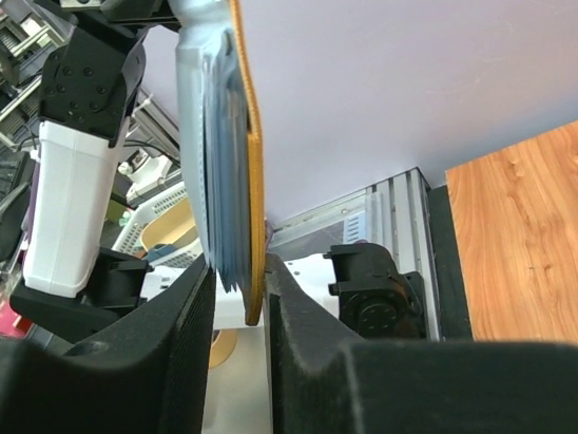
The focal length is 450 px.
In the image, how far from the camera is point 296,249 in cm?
77.5

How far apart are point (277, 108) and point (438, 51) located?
0.236 m

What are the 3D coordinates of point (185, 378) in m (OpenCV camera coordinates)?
(-0.020, 0.030, 0.085)

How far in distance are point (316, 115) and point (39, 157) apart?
443 mm

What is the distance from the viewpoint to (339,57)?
0.623 metres

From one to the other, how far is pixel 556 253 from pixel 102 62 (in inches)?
19.02

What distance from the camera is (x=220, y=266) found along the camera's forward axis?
0.136 meters

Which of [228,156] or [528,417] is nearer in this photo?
[528,417]

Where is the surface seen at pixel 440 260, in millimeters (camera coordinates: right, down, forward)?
(195, 56, 603)

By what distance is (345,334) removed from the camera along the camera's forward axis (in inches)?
3.32

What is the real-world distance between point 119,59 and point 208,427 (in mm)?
515

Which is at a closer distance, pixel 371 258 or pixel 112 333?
pixel 112 333

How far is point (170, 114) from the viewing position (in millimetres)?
706

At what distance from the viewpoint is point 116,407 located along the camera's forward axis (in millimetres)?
50

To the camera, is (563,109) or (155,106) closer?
(563,109)

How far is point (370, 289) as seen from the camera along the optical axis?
16.66 inches

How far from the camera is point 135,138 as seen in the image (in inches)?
28.51

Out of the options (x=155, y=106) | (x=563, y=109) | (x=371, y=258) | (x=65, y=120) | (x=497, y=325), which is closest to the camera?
(x=65, y=120)

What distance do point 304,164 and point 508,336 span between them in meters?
0.402

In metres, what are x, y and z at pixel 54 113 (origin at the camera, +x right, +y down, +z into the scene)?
(-0.162, -0.071, 0.300)

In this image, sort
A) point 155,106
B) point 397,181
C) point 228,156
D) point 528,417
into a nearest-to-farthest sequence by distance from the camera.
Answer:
point 528,417
point 228,156
point 155,106
point 397,181

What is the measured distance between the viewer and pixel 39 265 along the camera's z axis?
37.8 centimetres

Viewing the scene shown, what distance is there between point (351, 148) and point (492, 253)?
0.269 meters
